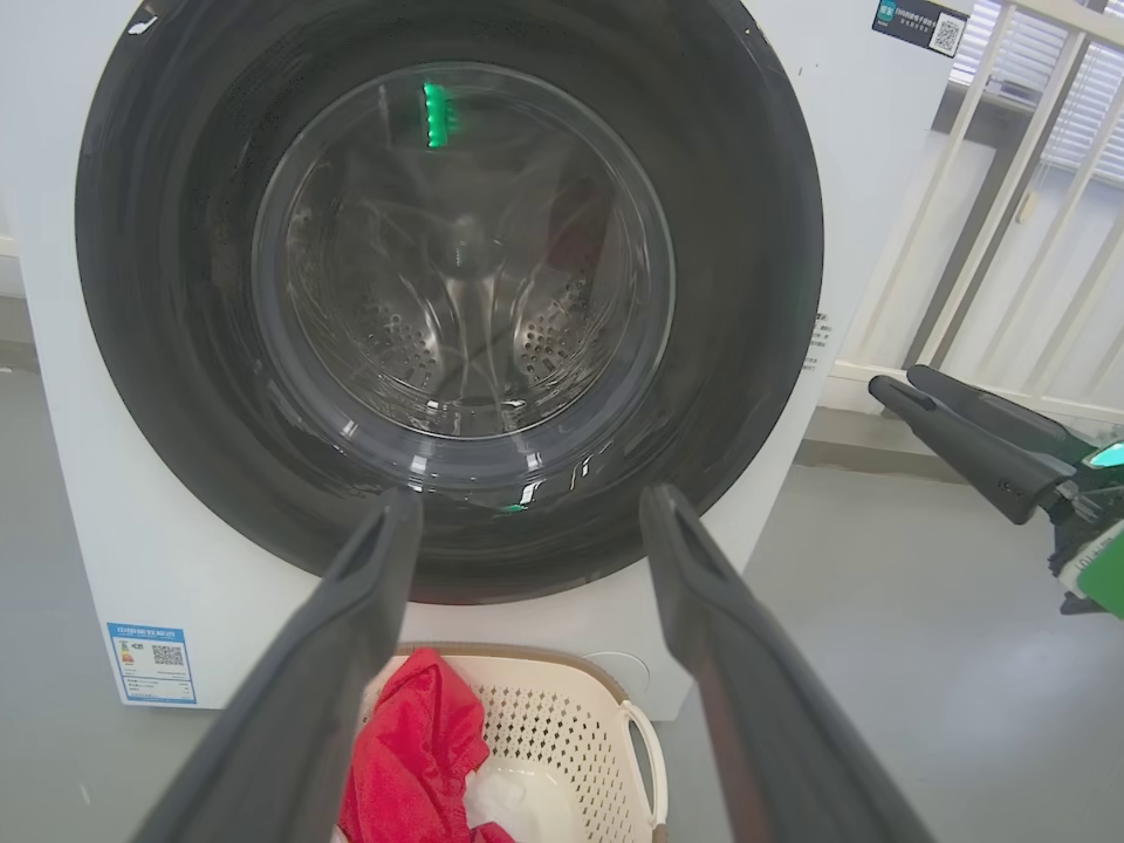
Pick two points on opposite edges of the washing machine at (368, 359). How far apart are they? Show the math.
Actual size ≈ 57.3 cm
Edges: (40, 359), (831, 359)
Size in pixels = 831 - 40 = 791 px
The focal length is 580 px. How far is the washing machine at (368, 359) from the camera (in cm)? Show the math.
Depth = focal length * actual size / size in pixels = 580 * 57.3 / 791 = 42.0 cm
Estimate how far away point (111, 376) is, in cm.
36.8
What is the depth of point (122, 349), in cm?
35.7
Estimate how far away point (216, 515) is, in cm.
45.3
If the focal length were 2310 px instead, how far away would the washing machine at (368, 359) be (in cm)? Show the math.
Depth = focal length * actual size / size in pixels = 2310 * 57.3 / 791 = 167.3 cm
